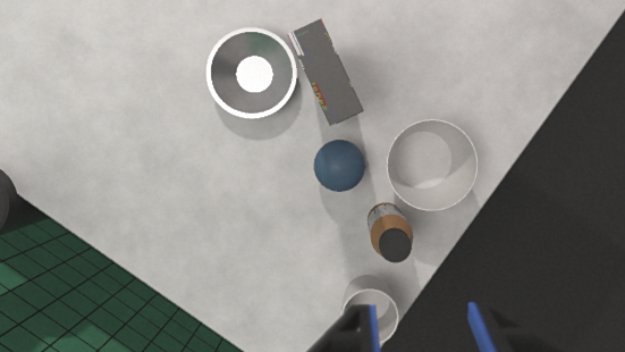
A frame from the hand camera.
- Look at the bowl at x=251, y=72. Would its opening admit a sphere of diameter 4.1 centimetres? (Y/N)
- Y
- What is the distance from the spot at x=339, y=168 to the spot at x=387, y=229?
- About 8.8 centimetres
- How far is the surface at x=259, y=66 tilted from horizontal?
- About 0 deg
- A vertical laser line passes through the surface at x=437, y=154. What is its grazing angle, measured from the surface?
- About 90 deg
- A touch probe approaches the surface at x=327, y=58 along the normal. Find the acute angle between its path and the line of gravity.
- About 0 deg
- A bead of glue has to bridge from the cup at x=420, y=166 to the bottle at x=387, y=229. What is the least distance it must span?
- About 1.4 centimetres
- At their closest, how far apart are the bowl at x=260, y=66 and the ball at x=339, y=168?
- About 6.2 centimetres
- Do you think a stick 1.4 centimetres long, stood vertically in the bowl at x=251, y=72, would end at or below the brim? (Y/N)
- Y
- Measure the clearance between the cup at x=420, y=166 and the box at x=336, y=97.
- About 4.6 centimetres
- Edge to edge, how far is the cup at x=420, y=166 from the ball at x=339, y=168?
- About 2.5 centimetres
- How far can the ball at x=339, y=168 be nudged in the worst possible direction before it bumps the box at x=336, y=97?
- About 1.9 centimetres
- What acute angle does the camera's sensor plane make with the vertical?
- About 83 deg
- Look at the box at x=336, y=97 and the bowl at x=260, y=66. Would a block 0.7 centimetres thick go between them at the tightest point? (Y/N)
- Y
